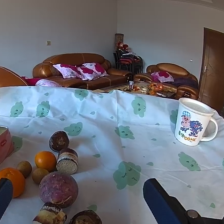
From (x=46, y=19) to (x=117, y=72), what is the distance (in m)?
1.96

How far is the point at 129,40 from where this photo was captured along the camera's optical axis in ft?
14.27

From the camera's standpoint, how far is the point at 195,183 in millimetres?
239

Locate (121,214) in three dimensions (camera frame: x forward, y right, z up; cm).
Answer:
(17.2, 1.9, -13.0)

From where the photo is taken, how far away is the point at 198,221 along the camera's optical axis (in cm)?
5.6

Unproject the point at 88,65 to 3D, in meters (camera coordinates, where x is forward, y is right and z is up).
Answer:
(3.101, -0.439, 0.962)

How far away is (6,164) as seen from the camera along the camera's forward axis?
222 millimetres

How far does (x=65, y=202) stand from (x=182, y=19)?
4695 millimetres

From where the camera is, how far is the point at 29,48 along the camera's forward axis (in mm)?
2366

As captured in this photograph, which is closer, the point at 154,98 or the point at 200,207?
the point at 200,207

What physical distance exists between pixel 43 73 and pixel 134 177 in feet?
8.46

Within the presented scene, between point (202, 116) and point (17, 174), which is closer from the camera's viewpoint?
point (17, 174)

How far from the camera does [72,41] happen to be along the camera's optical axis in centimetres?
316.3

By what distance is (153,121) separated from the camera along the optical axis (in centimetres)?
44.3

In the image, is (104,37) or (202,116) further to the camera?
(104,37)

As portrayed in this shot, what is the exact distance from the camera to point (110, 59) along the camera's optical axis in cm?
443.3

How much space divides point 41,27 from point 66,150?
2.99 meters

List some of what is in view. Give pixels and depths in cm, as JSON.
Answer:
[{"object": "cloud-print tablecloth", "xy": [152, 163], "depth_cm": 28.2}, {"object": "round purple fruit", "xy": [59, 189], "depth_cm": 15.5}, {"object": "white cartoon mug", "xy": [193, 121], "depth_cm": 33.3}]
